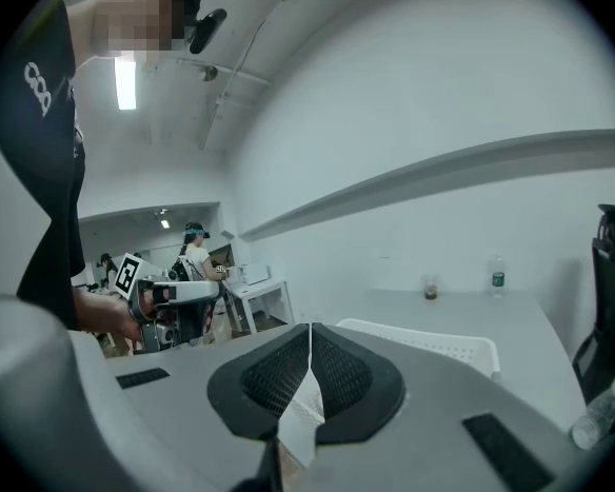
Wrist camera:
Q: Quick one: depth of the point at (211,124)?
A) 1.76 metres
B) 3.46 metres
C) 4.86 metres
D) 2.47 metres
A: A)
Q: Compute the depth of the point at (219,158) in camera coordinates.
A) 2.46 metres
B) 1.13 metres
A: A)
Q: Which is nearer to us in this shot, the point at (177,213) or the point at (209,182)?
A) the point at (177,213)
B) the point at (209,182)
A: B)
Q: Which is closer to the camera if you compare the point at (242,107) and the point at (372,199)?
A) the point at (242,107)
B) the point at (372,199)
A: B)
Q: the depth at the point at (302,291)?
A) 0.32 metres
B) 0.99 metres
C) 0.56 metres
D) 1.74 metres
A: D)
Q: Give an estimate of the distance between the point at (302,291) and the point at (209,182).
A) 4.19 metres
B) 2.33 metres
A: B)
